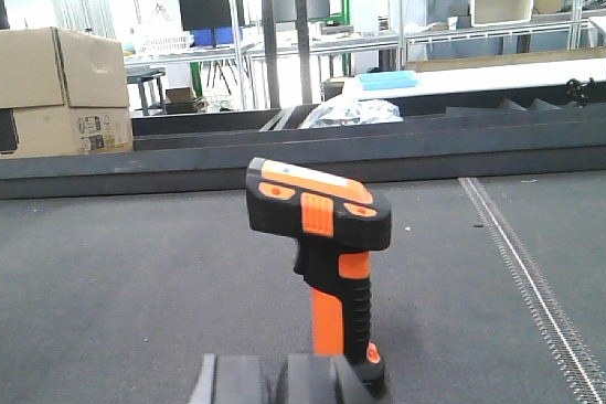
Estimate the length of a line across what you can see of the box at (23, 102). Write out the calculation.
Real span ≈ 22.3 cm
Endpoints: (19, 30), (26, 156)
Span in pixels = √((26 - 19)² + (156 - 30)²) = 126 px
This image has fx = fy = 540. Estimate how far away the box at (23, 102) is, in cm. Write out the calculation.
Depth = focal length × real span / span in pixels = 540 × 22.3 / 126 = 95.6 cm
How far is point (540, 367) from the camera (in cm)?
44.7
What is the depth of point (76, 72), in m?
1.02
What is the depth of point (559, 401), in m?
0.41
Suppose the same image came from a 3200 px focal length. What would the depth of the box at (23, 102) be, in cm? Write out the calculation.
Depth = focal length × real span / span in pixels = 3200 × 22.3 / 126 = 566.3 cm
